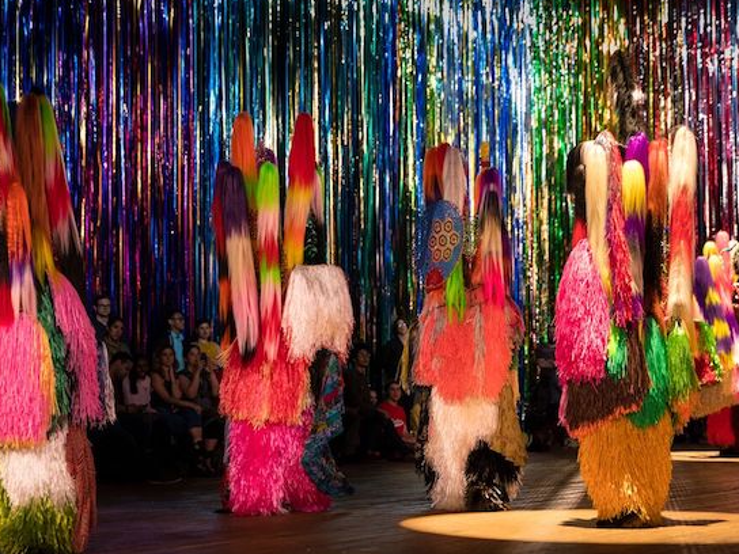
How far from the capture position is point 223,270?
6.84 meters

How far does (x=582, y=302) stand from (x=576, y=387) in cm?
37

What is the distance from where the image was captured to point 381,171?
13492 mm

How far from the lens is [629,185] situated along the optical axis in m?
6.06

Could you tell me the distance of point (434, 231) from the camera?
7.08 meters

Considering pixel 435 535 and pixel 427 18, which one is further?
pixel 427 18

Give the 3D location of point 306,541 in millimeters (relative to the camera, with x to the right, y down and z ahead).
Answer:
(-251, 1049, 5522)

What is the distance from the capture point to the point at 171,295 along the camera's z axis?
1155cm

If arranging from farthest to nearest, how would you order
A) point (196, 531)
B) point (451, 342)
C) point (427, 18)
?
point (427, 18)
point (451, 342)
point (196, 531)

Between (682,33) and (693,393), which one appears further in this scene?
(682,33)

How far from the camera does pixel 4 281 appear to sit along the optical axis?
200 inches

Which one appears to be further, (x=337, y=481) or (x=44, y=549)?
(x=337, y=481)

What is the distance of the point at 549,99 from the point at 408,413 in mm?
4789

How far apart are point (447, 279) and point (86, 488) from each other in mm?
2488

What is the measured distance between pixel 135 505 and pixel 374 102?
23.7 feet

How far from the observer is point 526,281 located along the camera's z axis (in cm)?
1468

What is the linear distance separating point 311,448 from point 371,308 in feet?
20.4

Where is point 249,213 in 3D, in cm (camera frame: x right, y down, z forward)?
(-59, -31, 688)

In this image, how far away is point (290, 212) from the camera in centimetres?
692

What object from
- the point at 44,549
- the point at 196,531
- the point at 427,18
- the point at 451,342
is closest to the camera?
the point at 44,549

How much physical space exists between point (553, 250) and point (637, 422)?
921 centimetres

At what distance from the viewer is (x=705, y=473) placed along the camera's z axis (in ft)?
30.6

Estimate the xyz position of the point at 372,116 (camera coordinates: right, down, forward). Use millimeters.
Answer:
(32, -1571, 13661)
